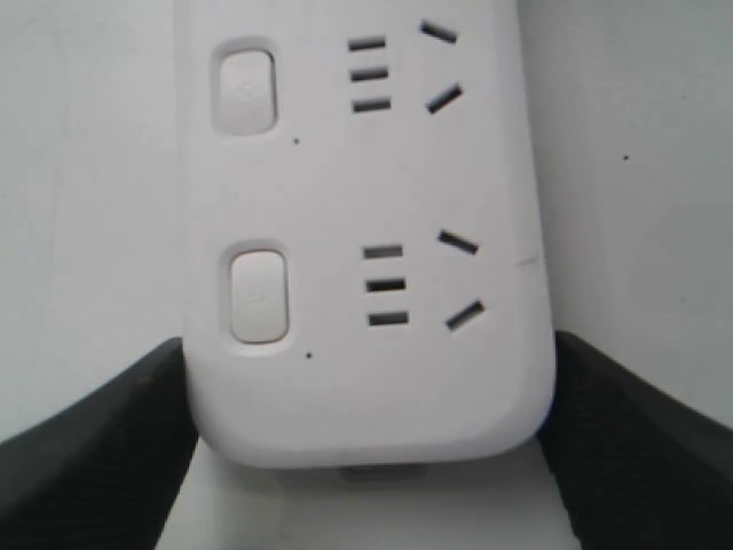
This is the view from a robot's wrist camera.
how far away is the power strip at (367, 195) from the camera in this shot 104 millimeters
please estimate depth for point (194, 345) 106 millimeters
In this picture, how far from the camera is point (37, 50)? 154 millimeters
Depth estimate for point (470, 303), please. 100 millimeters
I need to know: is point (198, 96) over 53 millimeters from the camera? (Y/N) Y
How much farther from the viewer is point (495, 494) than point (536, 235)? 23 millimeters
